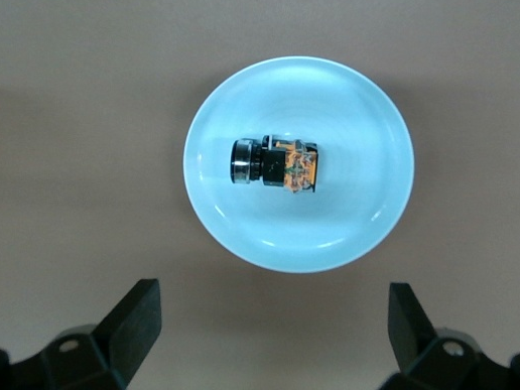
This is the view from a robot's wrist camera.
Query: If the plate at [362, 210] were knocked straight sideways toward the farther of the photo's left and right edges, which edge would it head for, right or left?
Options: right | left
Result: left
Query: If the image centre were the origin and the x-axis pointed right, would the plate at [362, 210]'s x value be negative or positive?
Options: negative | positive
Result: positive
